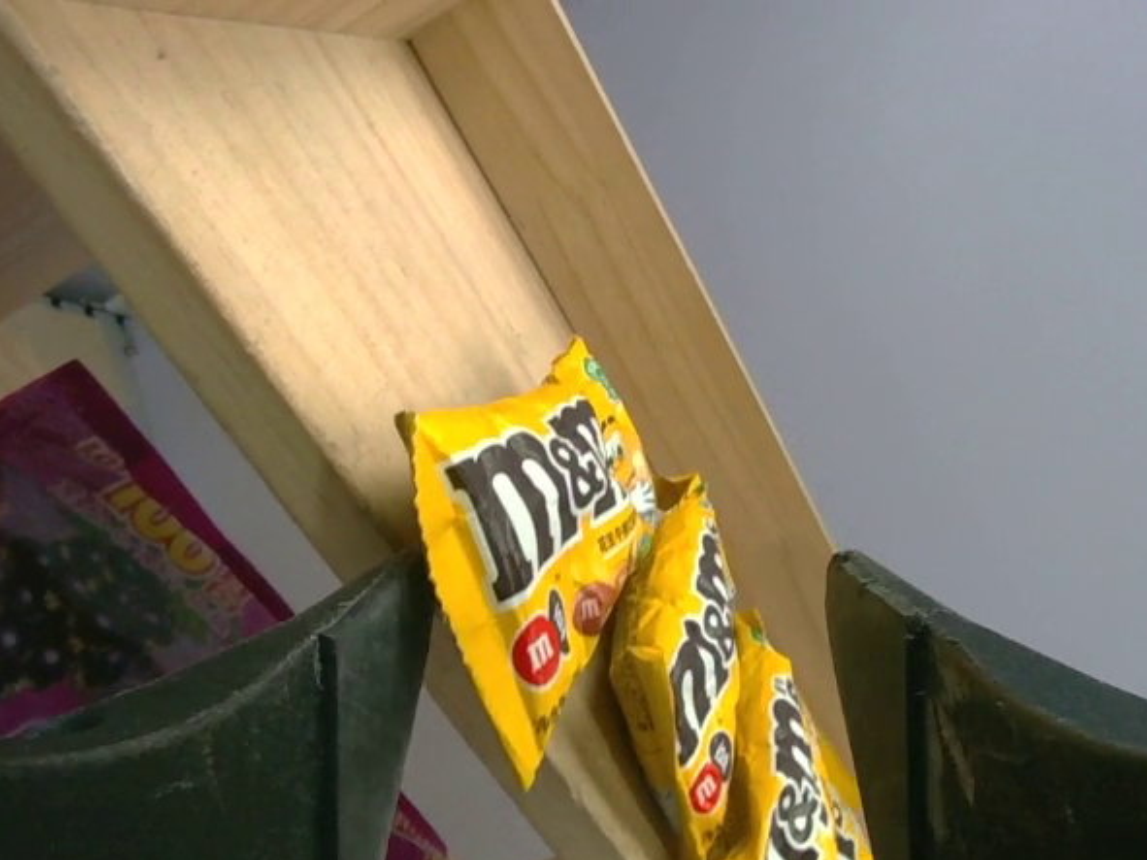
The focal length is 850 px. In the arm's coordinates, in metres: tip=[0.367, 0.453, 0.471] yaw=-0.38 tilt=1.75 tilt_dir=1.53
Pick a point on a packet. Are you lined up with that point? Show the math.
Packet: pixel (674, 612)
Where the gripper would land if it went straight down: (546, 603)
Offset right in the image ≈ 0.041 m
Offset up in the image ≈ 0.039 m
Image right, in the arm's axes = (cos(yaw), sin(yaw)) = (cos(-0.38), sin(-0.38)) = (0.929, -0.371)
Image up, in the arm's axes = (-sin(yaw), cos(yaw)) = (0.371, 0.929)
Move = offset right × image right + offset up × image up = 0.041 × (0.929, -0.371) + 0.039 × (0.371, 0.929) = (0.053, 0.021) m
New position = tip + move = (0.367, 0.453) + (0.053, 0.021) = (0.420, 0.474) m
Distance to move = √(0.053² + 0.021²) = 0.057 m
Lined up (within 0.02 m)? 0.057 ≥ 0.02, so no
